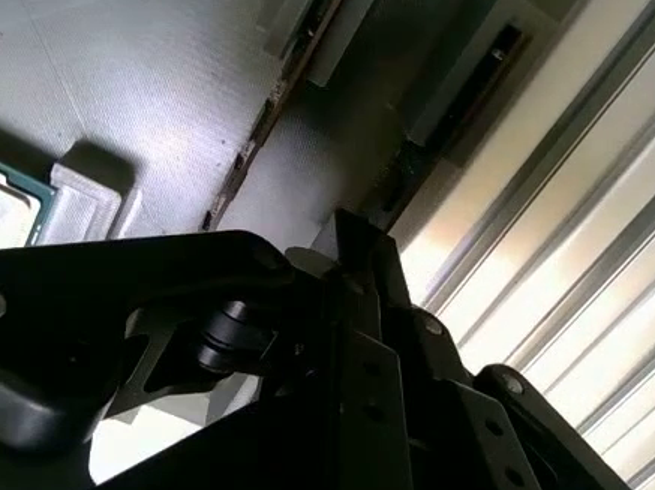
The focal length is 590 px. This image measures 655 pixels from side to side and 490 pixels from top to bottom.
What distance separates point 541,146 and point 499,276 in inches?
1.64

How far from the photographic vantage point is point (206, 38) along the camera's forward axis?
0.459 feet

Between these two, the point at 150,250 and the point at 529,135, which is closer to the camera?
the point at 150,250

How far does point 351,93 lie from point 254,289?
0.065 m

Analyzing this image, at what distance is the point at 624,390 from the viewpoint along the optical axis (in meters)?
0.204

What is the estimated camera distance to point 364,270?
0.433 ft

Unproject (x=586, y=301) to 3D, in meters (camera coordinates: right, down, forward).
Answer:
(0.082, 0.018, 0.187)

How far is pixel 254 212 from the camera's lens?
16.0 cm

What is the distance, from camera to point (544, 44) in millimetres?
146

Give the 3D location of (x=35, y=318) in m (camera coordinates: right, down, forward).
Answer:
(-0.038, 0.010, 0.076)

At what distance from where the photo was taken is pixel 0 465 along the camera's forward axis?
0.067m

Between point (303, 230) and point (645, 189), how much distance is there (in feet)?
0.322

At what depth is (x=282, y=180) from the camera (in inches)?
6.15

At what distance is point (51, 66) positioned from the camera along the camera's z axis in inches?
5.58

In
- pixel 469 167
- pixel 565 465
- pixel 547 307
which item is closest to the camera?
pixel 565 465

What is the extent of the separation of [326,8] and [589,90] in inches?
3.08

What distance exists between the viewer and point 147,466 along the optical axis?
69mm

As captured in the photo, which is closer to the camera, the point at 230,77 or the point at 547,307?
the point at 230,77

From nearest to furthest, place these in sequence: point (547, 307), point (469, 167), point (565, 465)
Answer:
point (565, 465)
point (469, 167)
point (547, 307)

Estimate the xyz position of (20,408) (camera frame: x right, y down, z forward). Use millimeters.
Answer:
(-35, 19, 67)

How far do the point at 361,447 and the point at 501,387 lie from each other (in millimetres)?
49

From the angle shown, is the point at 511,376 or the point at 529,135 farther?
the point at 529,135

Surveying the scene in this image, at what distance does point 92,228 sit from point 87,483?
0.093 m
